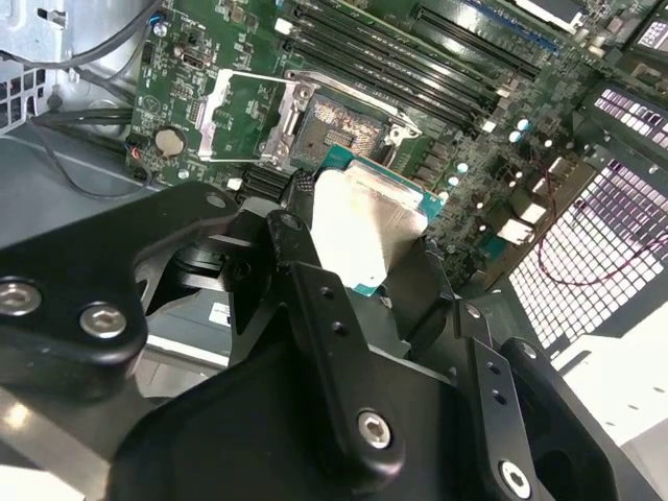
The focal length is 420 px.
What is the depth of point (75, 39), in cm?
28.1
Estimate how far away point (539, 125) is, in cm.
29.3
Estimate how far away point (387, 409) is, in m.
0.066
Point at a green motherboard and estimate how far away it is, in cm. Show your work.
Location: (457, 94)
Endpoints: (127, 143), (572, 143)
Apparent size = 572 − 127 = 445 px
Real size ≈ 31.7 cm
Distance from the camera = focal length × real size ÷ apparent size = 420 × 31.7 ÷ 445 = 29.9 cm
